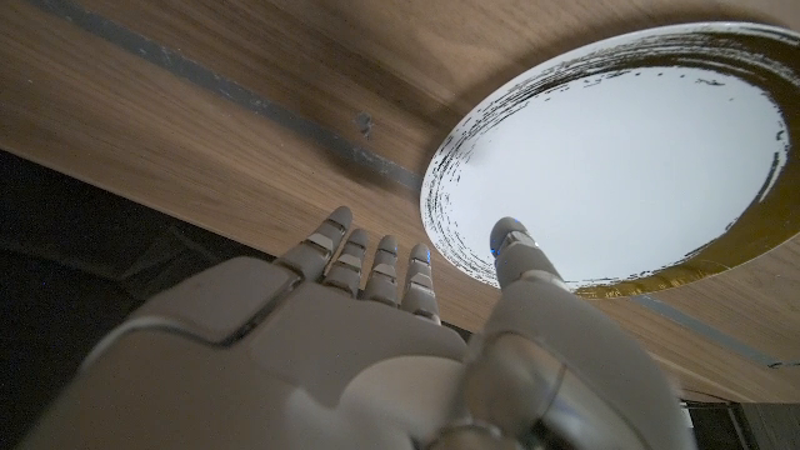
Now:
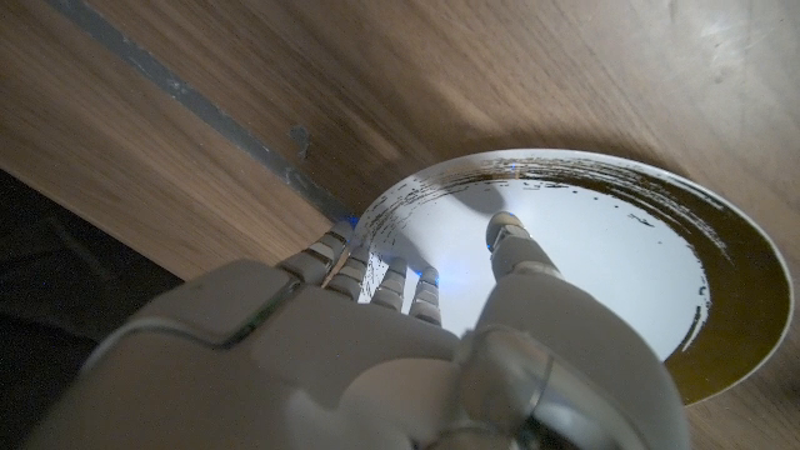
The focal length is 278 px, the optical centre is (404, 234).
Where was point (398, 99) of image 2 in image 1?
[442, 70]
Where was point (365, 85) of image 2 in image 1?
[413, 65]
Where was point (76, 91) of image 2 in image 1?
[179, 126]
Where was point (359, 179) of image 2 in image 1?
[415, 144]
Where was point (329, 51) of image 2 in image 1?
[380, 45]
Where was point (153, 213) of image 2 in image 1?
[248, 207]
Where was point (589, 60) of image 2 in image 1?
out of view
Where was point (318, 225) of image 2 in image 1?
[383, 189]
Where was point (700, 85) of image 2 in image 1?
out of view
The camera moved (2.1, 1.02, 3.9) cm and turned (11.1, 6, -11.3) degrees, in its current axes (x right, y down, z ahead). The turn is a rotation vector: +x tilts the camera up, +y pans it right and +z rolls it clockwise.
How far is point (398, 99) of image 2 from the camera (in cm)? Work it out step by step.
Same point in image 1: (442, 70)
Lens distortion: small, but non-square pixels can throw off triangulation
Estimated depth: about 13.4 cm
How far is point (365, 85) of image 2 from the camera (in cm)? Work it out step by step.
Same point in image 1: (413, 65)
Lens distortion: small, but non-square pixels can throw off triangulation
Estimated depth: about 13.3 cm
